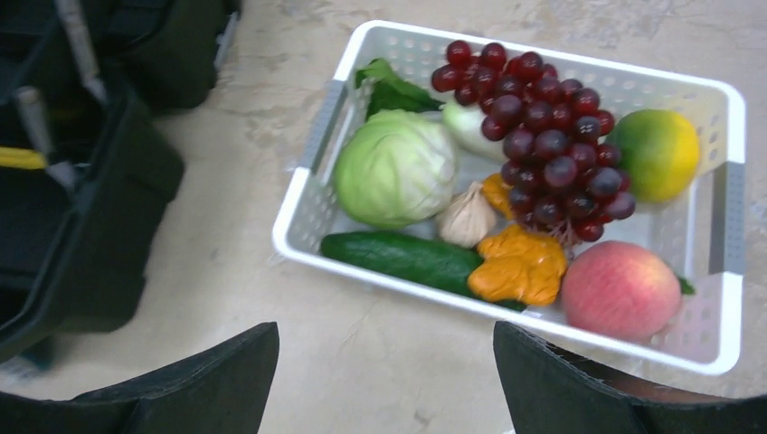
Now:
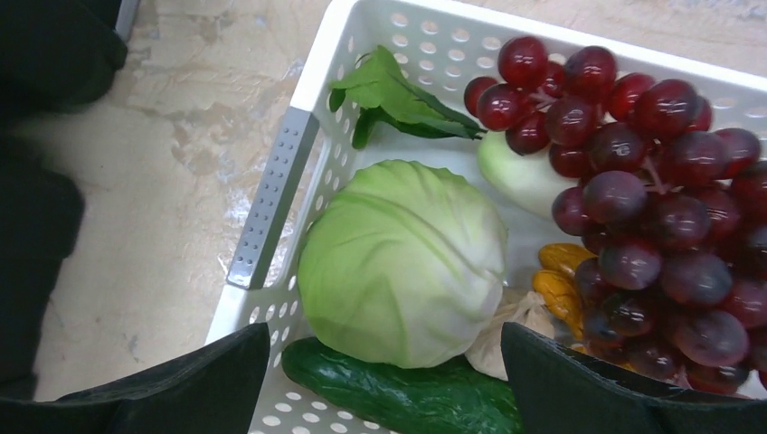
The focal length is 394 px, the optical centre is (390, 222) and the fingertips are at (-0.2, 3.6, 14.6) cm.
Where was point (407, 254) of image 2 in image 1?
[399, 140]
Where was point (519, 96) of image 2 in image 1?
[457, 70]
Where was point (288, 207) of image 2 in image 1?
[330, 134]
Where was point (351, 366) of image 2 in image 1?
[366, 239]
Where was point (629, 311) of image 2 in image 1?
[526, 175]
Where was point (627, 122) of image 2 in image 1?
[511, 75]
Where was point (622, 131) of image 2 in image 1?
[509, 79]
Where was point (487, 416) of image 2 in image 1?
[453, 260]
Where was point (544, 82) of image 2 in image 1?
[471, 66]
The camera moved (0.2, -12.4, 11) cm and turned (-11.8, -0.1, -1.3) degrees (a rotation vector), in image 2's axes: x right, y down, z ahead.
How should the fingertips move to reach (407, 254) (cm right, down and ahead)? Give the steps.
Same point in image 1: (399, 140)
Lens distortion: small
Without the rotation = (399, 140) rotated by (11.8, 0.1, 1.3) degrees = (403, 50)
Parallax in y = 50 - 254 = -204 px
Pixels from centre = 50 - 222 = -172 px
Depth = (focal length · move down - pixels from centre · move ahead) / parallax = (394 · (-12.4) - (-172) · 11) / (-204) = (-4885.6 - (-1892)) / (-204) = -2993.6 / (-204) = 14.7 cm
Right of the camera = (x - centre x) · depth / focal length = (407 - 390) · 14.7 / 394 = 0.6 cm
Down from the camera = (y - centre y) · depth / focal length = (254 - 222) · 14.7 / 394 = 1.2 cm
Offset = (right, down, depth) - fingertips = (0.6, 1.2, 14.7) - (-0.2, 3.6, 14.6) = (0.8, -2.4, 0.1) cm
Would the fingertips close on that exact spot? no
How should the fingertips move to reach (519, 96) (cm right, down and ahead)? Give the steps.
Same point in image 1: (457, 70)
Lens distortion: small
Without the rotation = (457, 70) rotated by (11.8, 0.1, 1.3) degrees = (470, -31)
Parallax in y = -31 - 96 = -127 px
Pixels from centre = -31 - 222 = -253 px
Depth = (focal length · move down - pixels from centre · move ahead) / parallax = (394 · (-12.4) - (-253) · 11) / (-127) = (-4885.6 - (-2783)) / (-127) = -2102.6 / (-127) = 16.6 cm
Right of the camera = (x - centre x) · depth / focal length = (519 - 390) · 16.6 / 394 = 5.4 cm
Down from the camera = (y - centre y) · depth / focal length = (96 - 222) · 16.6 / 394 = -5.3 cm
Offset = (right, down, depth) - fingertips = (5.4, -5.3, 16.6) - (-0.2, 3.6, 14.6) = (5.6, -8.9, 2.0) cm
Would the fingertips close on that exact spot? no
